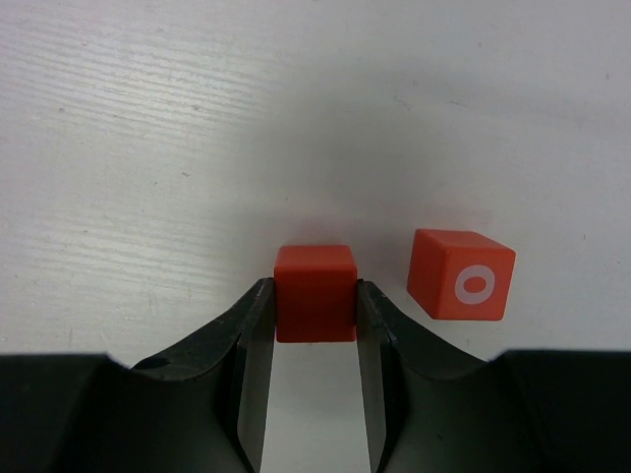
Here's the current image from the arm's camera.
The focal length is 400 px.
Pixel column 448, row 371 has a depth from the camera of 6 cm.
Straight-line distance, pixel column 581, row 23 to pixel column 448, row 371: 17 cm.
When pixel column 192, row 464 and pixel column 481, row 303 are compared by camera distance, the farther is pixel column 481, row 303.
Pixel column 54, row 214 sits 15 cm from the camera.
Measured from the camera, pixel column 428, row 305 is 16 cm away.
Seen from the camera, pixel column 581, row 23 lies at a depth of 16 cm.
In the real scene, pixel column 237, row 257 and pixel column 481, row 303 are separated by 10 cm, point to point.
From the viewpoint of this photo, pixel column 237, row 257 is 17 cm away.
